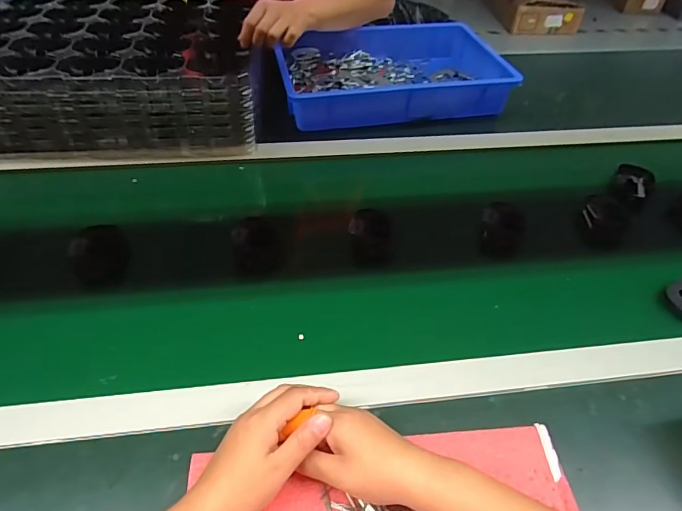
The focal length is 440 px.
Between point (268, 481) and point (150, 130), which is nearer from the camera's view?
point (268, 481)

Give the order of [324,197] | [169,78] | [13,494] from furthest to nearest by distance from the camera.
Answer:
[324,197], [169,78], [13,494]

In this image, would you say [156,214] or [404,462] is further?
[156,214]

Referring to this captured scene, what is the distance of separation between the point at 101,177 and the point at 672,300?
91.8cm

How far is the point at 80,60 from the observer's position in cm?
69.2

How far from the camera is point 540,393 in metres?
0.471

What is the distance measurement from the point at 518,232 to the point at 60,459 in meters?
0.611

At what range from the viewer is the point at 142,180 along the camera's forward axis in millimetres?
844

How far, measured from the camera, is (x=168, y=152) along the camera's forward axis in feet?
2.370

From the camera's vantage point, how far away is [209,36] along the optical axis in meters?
0.774

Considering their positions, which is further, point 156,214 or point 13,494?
point 156,214

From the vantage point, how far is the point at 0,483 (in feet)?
1.281

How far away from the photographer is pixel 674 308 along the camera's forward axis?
554 mm

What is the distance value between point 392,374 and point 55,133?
0.642m

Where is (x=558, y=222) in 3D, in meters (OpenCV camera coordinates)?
(0.354, -0.054, 0.709)

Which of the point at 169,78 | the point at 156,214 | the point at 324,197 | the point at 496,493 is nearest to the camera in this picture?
the point at 496,493

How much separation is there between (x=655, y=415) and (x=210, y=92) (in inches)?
27.65

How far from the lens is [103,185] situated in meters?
0.806

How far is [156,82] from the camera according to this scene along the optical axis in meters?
0.654

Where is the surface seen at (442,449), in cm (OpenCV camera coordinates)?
(9.8, 18.8, 42.1)

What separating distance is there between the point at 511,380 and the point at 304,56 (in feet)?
2.511

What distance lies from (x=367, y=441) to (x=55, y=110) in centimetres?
66.5

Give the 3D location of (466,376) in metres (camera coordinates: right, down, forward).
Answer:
(0.141, 0.136, 0.489)
